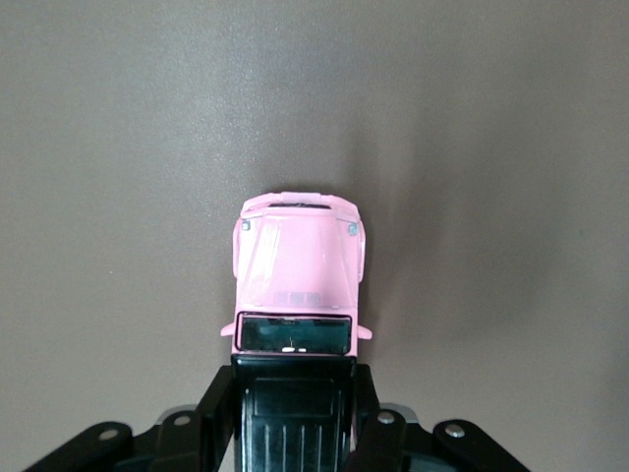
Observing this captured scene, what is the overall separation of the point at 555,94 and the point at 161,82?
162mm

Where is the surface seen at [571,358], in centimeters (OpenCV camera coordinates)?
(12.4, 5.7, 18.4)

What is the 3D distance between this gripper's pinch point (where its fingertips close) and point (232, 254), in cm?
6.3

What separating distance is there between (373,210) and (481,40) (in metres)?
0.079

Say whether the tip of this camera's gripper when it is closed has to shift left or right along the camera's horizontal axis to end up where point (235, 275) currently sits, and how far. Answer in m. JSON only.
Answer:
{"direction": "left", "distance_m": 0.024}

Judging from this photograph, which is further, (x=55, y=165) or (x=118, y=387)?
(x=118, y=387)

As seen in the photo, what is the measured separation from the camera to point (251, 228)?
0.141m

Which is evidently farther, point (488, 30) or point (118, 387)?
point (118, 387)

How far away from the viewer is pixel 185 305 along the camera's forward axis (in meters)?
0.181

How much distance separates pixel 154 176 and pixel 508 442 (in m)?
0.218

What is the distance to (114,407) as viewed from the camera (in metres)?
0.196

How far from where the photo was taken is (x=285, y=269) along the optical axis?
0.449 ft

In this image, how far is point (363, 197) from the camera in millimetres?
166

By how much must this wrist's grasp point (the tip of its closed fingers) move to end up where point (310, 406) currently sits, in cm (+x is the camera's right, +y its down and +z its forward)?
(0.8, -0.5, -3.3)

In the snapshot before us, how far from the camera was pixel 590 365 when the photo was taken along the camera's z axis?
0.184 meters

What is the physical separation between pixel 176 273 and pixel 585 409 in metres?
0.213

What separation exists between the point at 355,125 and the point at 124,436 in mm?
135

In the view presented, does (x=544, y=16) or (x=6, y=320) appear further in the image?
(x=6, y=320)

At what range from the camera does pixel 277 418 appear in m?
0.132

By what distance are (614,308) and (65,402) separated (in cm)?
27.6

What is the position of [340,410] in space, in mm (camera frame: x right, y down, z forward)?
(8, 59, 132)

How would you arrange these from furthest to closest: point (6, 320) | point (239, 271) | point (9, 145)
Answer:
1. point (6, 320)
2. point (9, 145)
3. point (239, 271)

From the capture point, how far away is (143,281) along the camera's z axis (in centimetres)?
17.8

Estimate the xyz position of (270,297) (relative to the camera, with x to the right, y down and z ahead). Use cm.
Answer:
(-1.7, 2.0, 13.6)

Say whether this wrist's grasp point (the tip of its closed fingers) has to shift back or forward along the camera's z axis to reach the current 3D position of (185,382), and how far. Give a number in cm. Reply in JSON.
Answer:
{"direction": "forward", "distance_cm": 2.7}

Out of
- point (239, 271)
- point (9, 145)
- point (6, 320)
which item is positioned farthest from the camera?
point (6, 320)

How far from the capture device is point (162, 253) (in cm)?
17.5
